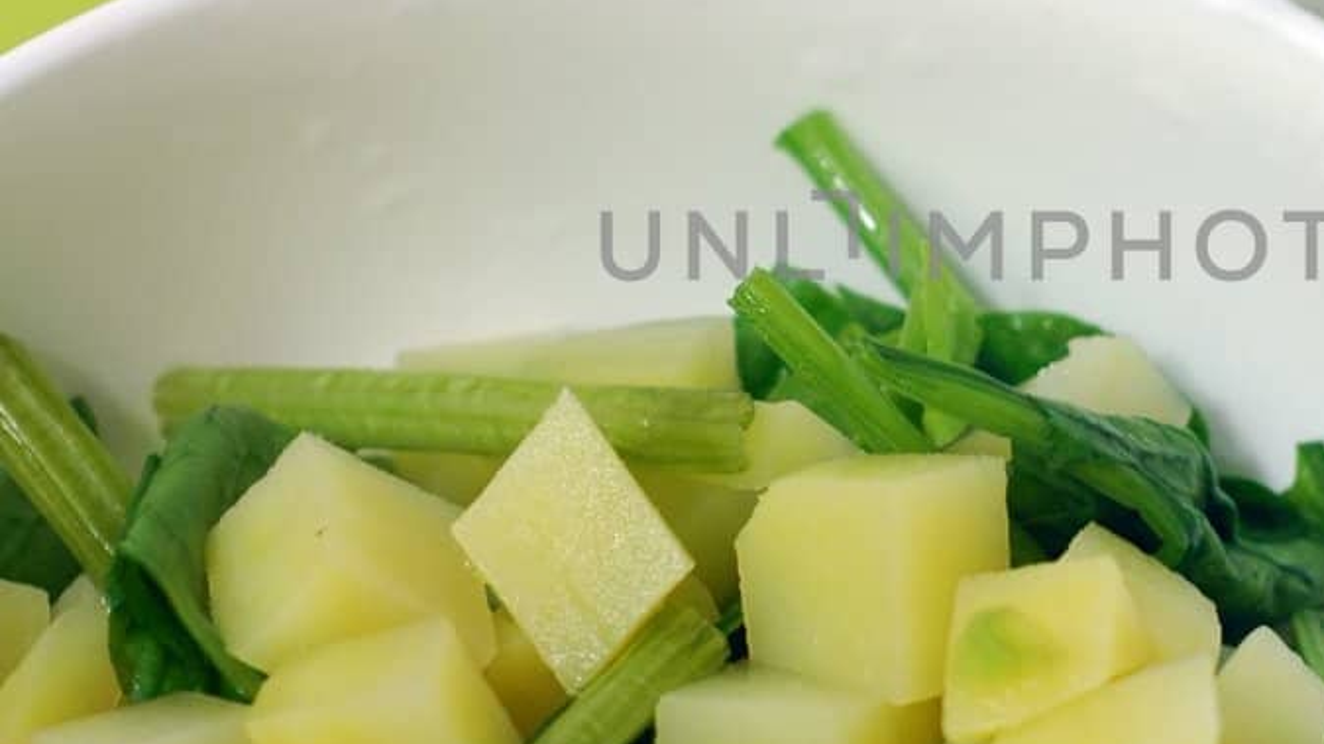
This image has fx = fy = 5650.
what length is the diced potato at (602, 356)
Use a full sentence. Measured along its longest side, the diced potato at (602, 356) is about 2.4 centimeters.
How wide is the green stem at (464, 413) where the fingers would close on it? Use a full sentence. A gripper closing on the green stem at (464, 413) needs an opening of about 0.5 centimeters.
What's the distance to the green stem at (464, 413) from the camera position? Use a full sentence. The green stem at (464, 413) has a depth from the camera of 39.9 centimeters.
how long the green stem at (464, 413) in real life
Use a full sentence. The maximum extent of the green stem at (464, 413) is roughly 4.2 centimeters.
